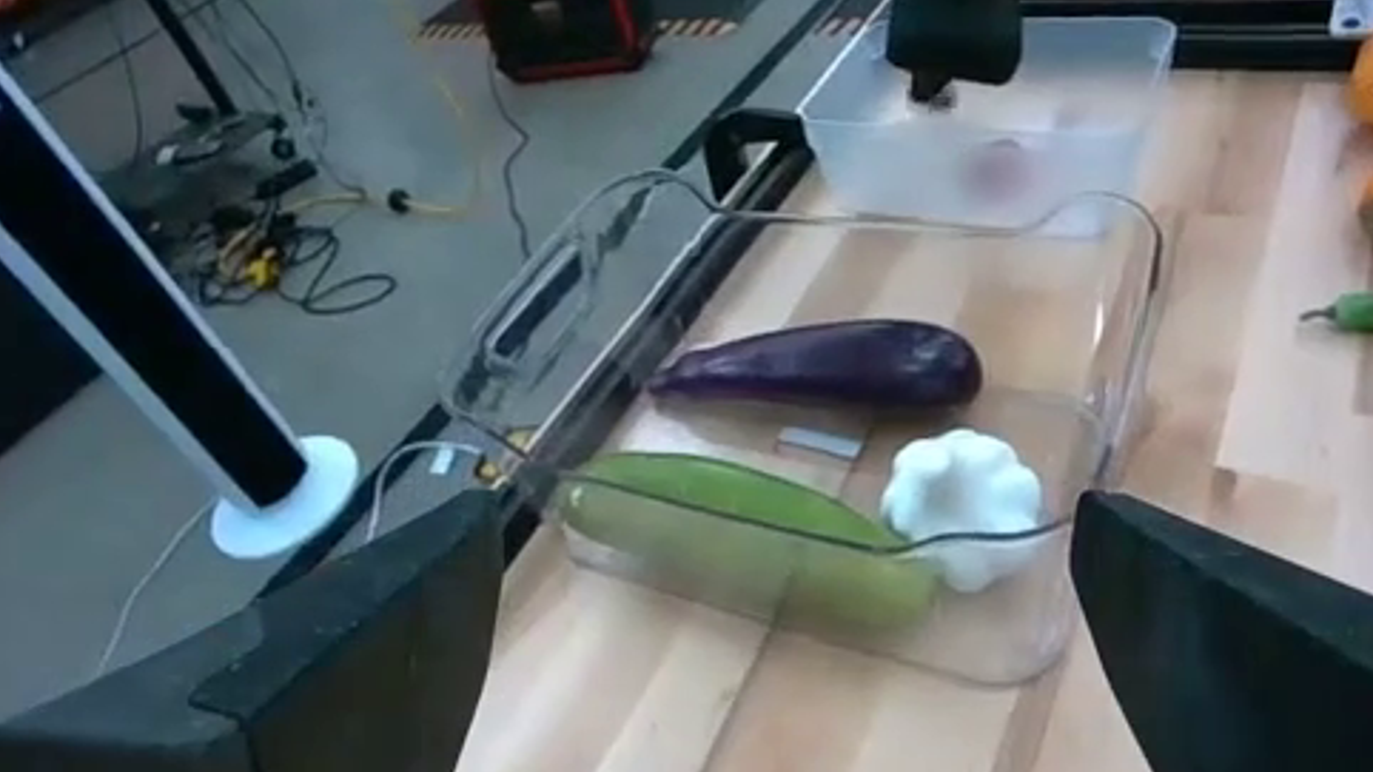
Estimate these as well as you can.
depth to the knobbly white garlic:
341 millimeters.
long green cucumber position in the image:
x=744, y=531
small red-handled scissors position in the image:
No small red-handled scissors visible.
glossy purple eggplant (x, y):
x=821, y=360
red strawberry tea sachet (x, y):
Not in frame.
